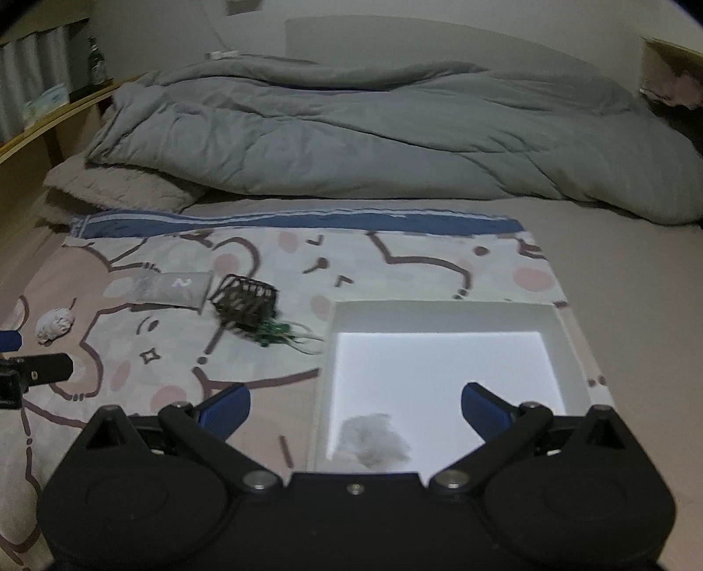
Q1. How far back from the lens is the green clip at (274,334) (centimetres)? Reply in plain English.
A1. In this image, the depth of the green clip at (274,334) is roughly 37.6cm.

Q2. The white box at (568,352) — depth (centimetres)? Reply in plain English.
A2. The white box at (568,352) lies at roughly 30.9cm from the camera.

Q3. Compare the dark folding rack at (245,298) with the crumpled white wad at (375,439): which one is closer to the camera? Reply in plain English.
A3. In the comparison between the dark folding rack at (245,298) and the crumpled white wad at (375,439), the closer to the camera is the crumpled white wad.

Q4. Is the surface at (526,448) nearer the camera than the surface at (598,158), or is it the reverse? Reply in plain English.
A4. Between the surface at (526,448) and the surface at (598,158), the lens is nearest to the surface at (526,448).

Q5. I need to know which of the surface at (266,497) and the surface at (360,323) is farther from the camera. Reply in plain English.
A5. In terms of distance to the camera, between the surface at (266,497) and the surface at (360,323) the larger belongs to the surface at (360,323).

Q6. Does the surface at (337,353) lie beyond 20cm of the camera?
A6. yep

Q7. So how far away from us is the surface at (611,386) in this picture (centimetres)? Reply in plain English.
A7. The surface at (611,386) has a depth from the camera of 32.4cm.

